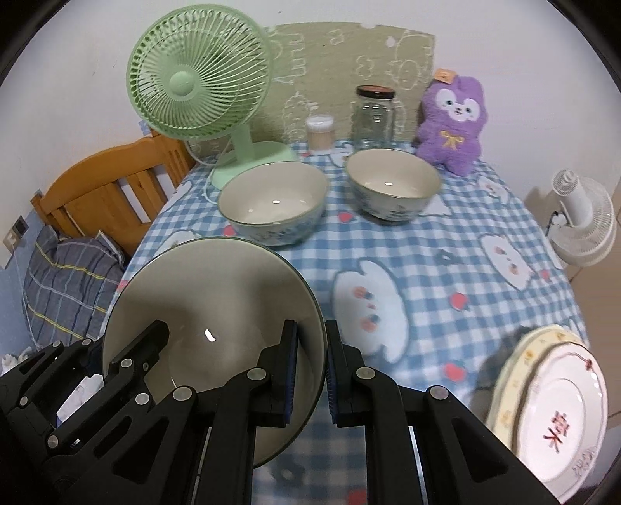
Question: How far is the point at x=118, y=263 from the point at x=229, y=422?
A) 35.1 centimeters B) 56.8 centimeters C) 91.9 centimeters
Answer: C) 91.9 centimeters

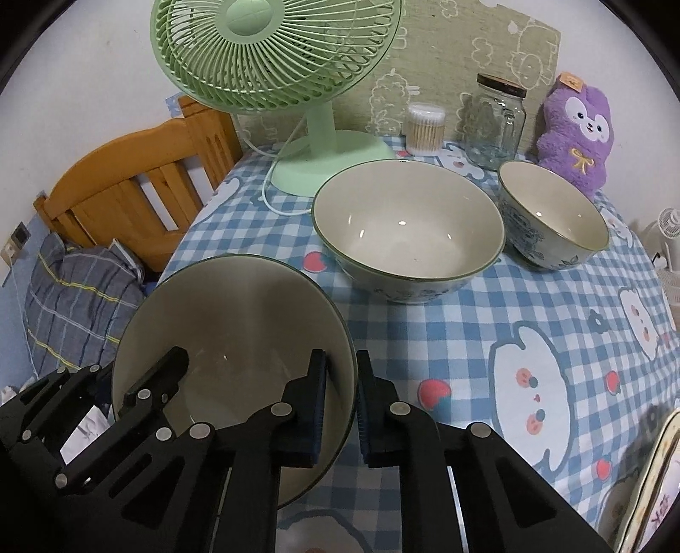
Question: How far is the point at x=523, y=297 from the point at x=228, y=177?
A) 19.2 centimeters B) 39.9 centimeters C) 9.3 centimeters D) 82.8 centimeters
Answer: B) 39.9 centimeters

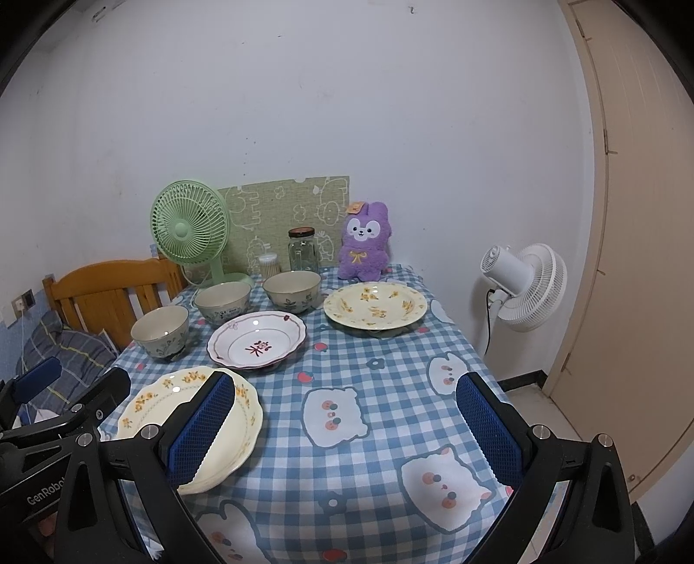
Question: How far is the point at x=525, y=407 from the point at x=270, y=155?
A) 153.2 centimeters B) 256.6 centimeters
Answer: A) 153.2 centimeters

